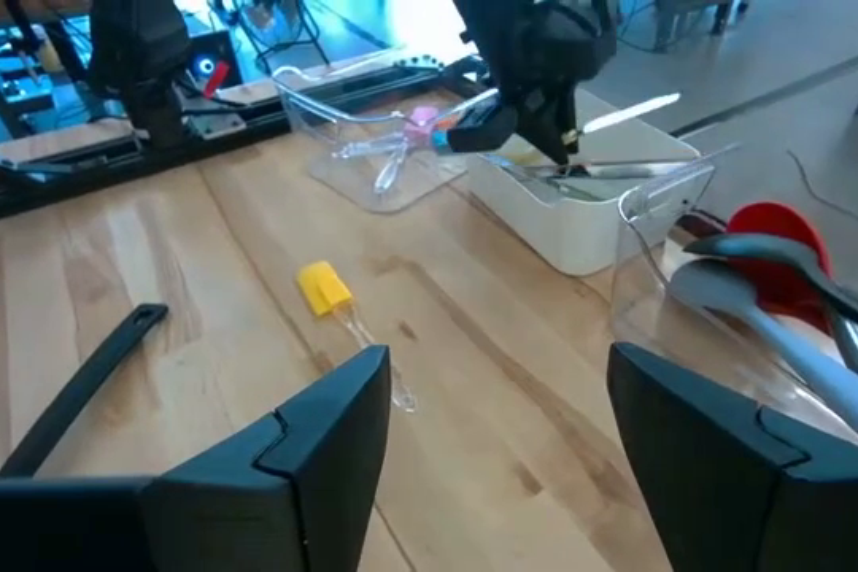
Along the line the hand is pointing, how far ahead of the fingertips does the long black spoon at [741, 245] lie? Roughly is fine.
about 25 cm
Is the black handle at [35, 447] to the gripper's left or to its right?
left
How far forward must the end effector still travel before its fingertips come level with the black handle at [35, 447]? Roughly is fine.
about 15 cm
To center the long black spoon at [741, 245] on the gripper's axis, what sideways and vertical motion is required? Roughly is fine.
18 cm right; 5 cm down
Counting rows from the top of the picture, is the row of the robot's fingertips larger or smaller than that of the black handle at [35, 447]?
smaller
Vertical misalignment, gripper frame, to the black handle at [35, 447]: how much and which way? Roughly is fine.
14 cm down
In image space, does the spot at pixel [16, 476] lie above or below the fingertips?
below
